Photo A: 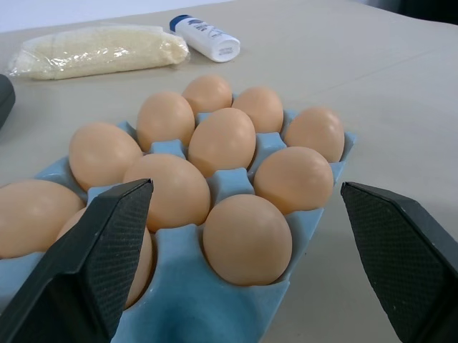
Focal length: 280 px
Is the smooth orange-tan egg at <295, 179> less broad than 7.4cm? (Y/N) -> Y
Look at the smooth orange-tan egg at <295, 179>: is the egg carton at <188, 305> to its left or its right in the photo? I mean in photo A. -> left
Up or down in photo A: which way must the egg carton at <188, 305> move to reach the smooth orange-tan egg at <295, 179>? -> up
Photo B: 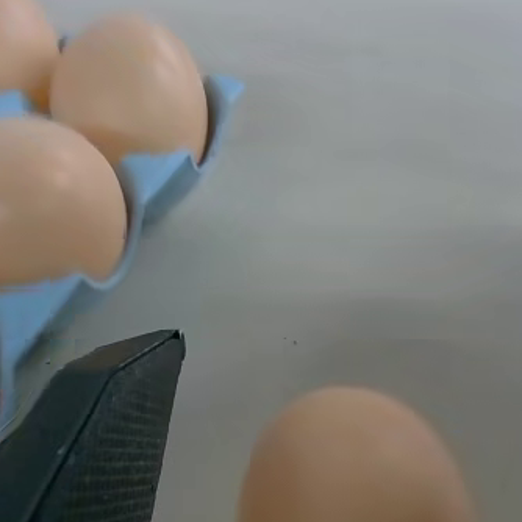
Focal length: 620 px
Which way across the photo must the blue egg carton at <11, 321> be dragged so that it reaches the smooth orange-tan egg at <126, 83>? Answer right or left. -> right
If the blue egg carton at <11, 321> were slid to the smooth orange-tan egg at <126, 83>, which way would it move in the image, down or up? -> up
